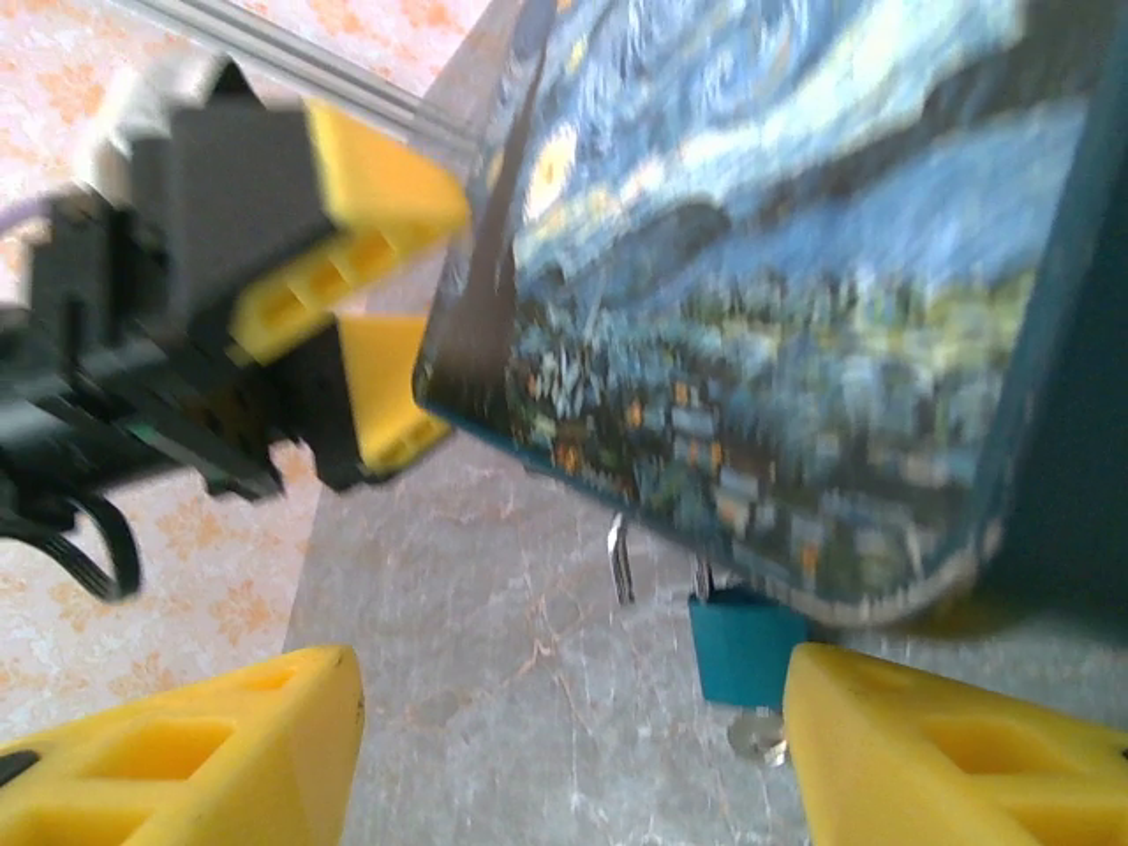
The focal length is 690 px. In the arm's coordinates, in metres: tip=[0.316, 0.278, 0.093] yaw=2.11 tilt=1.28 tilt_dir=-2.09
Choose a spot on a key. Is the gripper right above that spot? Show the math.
Key: at (762, 735)
Where the gripper would land: (593, 678)
Offset right in the picture ≈ -0.040 m (measured parallel to the ground, though from here the point appears right of the landing spot)
Offset up in the picture ≈ -0.001 m
Picture right, in the arm's axes = (cos(yaw), sin(yaw)) = (cos(2.11), sin(2.11)) = (-0.513, 0.858)
Picture up, in the arm's axes = (-sin(yaw), cos(yaw)) = (-0.858, -0.513)
Move = offset right × picture right + offset up × picture up = -0.040 × (-0.513, 0.858) + (-0.001) × (-0.858, -0.513) = (0.021, -0.034) m
Goal = tip + move = (0.316, 0.278) + (0.021, -0.034) = (0.337, 0.244) m
Length of the move = √(0.021² + (-0.034)²) = 0.040 m
Lined up (within 0.02 m)? 0.040 ≥ 0.02, so no
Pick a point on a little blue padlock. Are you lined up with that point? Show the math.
Little blue padlock: at (741, 645)
Where the gripper would land: (593, 678)
Offset right in the picture ≈ -0.020 m (measured parallel to the ground, though from here the point appears right of the landing spot)
Offset up in the picture ≈ 0.013 m
Picture right, in the arm's axes = (cos(yaw), sin(yaw)) = (cos(2.11), sin(2.11)) = (-0.513, 0.858)
Picture up, in the arm's axes = (-sin(yaw), cos(yaw)) = (-0.858, -0.513)
Move = offset right × picture right + offset up × picture up = -0.020 × (-0.513, 0.858) + 0.013 × (-0.858, -0.513) = (-0.001, -0.024) m
Goal = tip + move = (0.316, 0.278) + (-0.001, -0.024) = (0.315, 0.254) m
Length of the move = √((-0.001)² + (-0.024)²) = 0.024 m
Lined up (within 0.02 m)? 0.024 ≥ 0.02, so no
